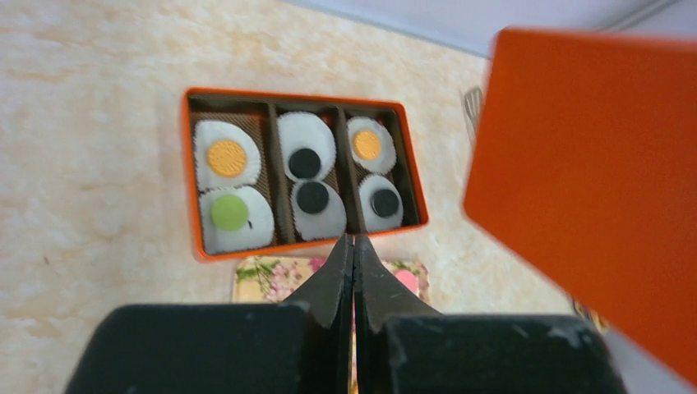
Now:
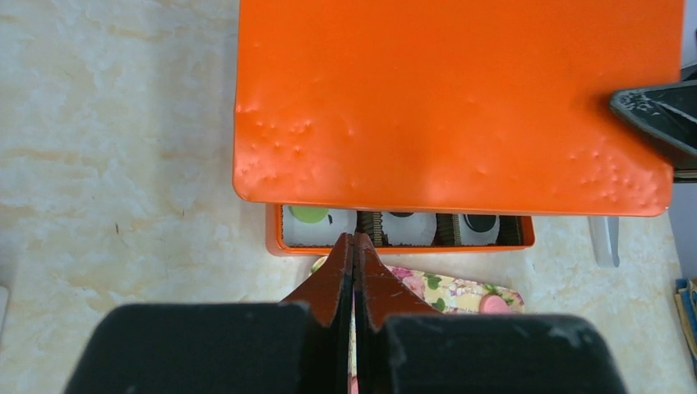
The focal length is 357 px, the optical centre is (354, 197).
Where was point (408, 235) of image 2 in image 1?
[322, 229]
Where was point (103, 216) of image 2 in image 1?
[30, 251]
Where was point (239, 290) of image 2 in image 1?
[172, 297]
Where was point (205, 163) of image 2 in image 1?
[125, 190]
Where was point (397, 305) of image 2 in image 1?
on the gripper
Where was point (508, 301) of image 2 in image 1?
[415, 273]
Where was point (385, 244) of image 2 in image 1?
[300, 240]
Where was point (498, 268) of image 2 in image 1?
[406, 245]
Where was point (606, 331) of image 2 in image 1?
[502, 284]
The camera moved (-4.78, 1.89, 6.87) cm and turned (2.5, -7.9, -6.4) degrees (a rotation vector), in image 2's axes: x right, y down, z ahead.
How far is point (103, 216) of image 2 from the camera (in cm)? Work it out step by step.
Match in image 1: (30, 251)
Lens distortion: small
With the camera's turn undone = (30, 251) rotated by (-2.5, 7.9, 6.4) degrees = (105, 230)
Disparity in y = 230 − 216 = 14 px
Pixels from centre = 230 − 197 = 33 px
Depth = (focal length × move down − pixels from centre × move ahead) ÷ disparity = (357 × 1.89 − 33 × 6.87) ÷ 14 = (674.73 − 226.71) ÷ 14 = 448.02 ÷ 14 = 32.0 cm
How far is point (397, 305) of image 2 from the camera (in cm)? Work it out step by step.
Match in image 1: it moves with the camera, so can't triangulate
Estimated depth ≈ 7.7 cm
